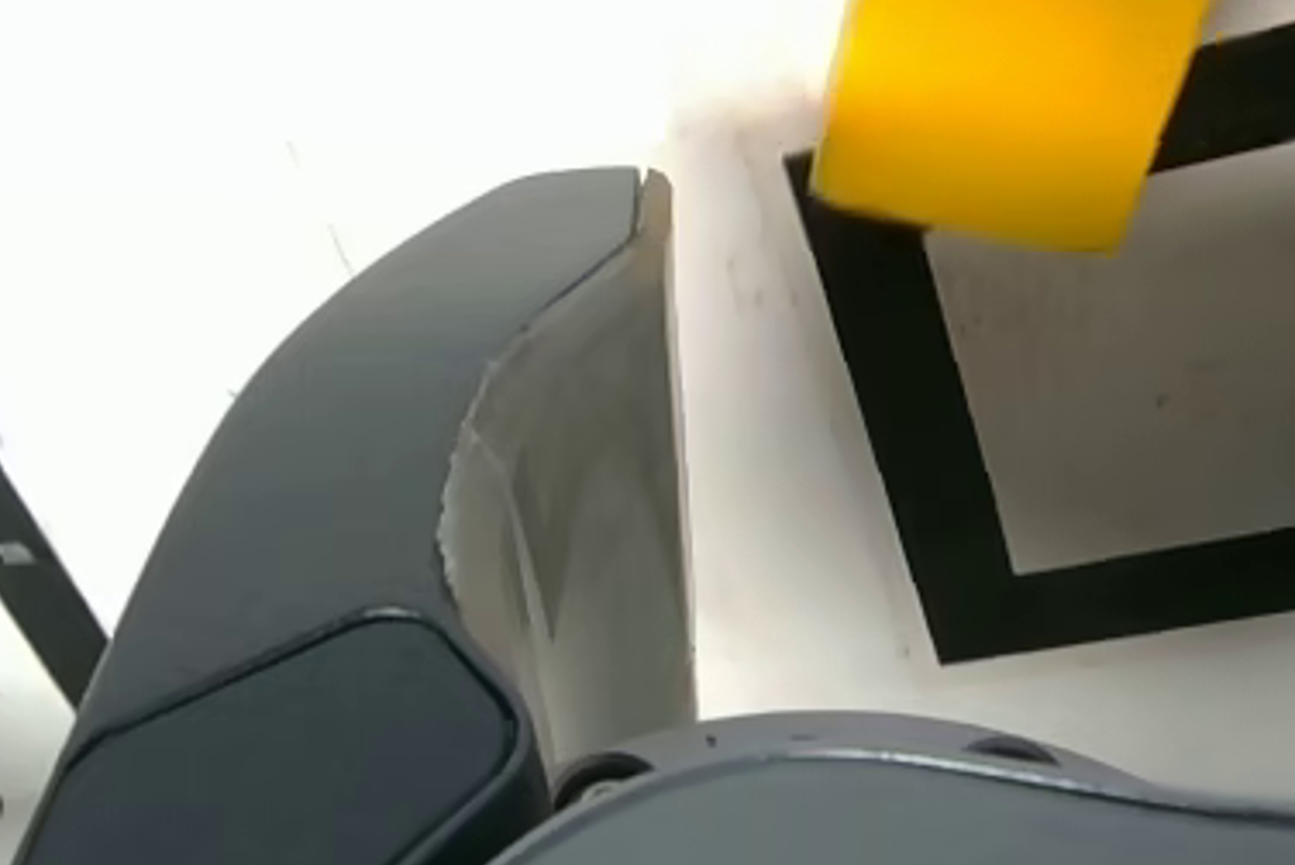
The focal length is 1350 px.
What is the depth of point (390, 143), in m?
0.225
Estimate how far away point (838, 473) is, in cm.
24.1
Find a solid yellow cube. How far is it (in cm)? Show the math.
Position in the image: (1021, 32)
Edge pixels: (848, 21), (1175, 91)
Apparent size = √((1175 − 848)² + (91 − 21)²) = 334 px
Actual size ≈ 4.0 cm
Depth = focal length × actual size ÷ apparent size = 1350 × 4.0 ÷ 334 = 16.2 cm
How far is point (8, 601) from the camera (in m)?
0.288
